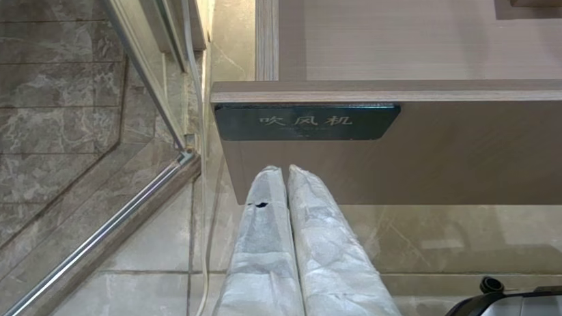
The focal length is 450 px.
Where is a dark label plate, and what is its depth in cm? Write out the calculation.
Location: (305, 121)
Edge pixels: (216, 122), (392, 122)
Size in pixels = 392 − 216 = 176 px
True size ≈ 10.5 cm
Distance from the camera = focal length × true size / size in pixels = 450 × 10.5 / 176 = 26.8 cm
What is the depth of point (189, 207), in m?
0.658
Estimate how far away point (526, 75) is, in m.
0.427
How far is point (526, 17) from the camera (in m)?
0.446
